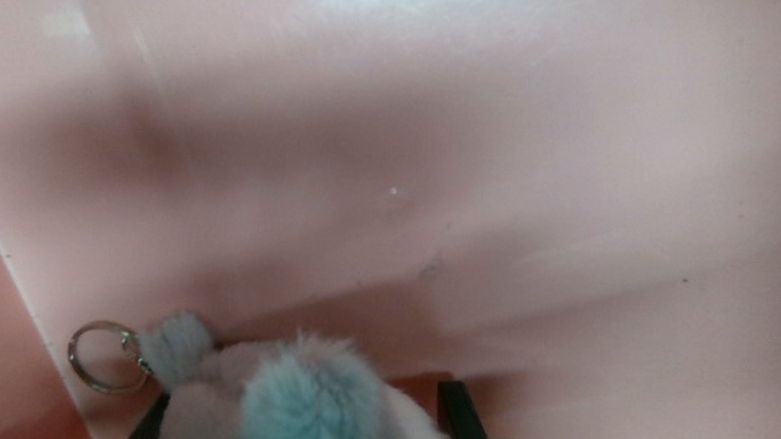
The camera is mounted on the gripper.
(1) What distance is the bluish plush keychain seen at (x=299, y=436) from the robot's fingertips? Roughly is fine. Answer in a sentence.
Solution: It's 5 centimeters.
